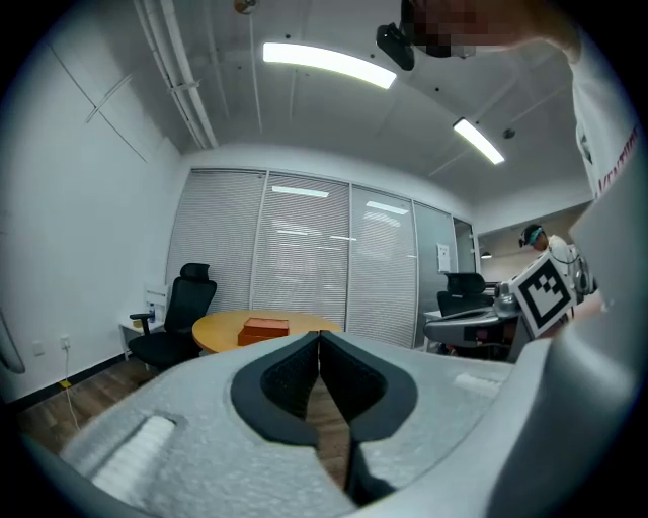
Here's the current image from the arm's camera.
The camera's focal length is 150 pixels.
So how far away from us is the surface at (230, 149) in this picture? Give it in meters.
1.701
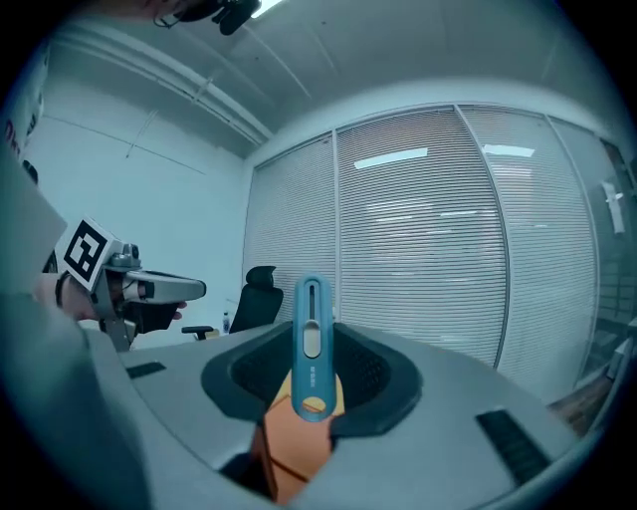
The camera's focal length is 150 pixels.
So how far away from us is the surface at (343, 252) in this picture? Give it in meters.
1.033
